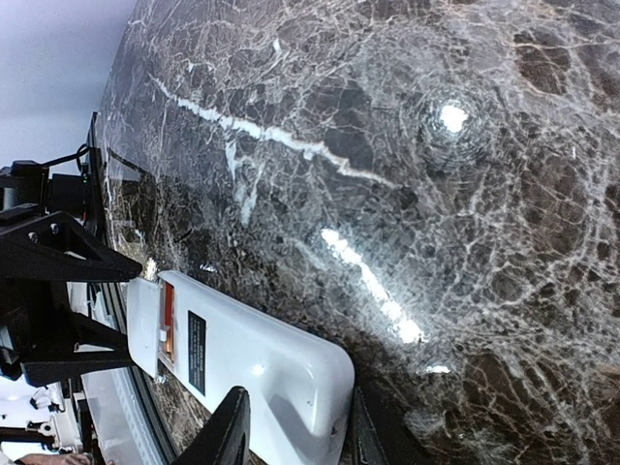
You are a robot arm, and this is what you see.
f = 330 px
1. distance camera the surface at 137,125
The camera is 28 cm from the surface at 137,125.
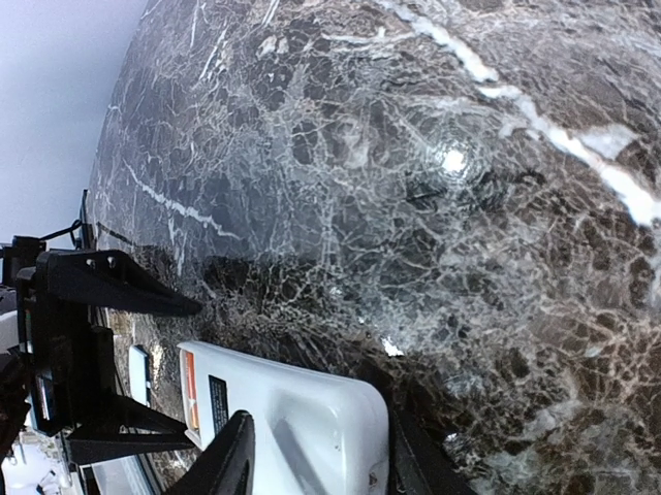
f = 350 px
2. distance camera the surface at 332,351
The camera is 12 cm from the surface at 332,351.
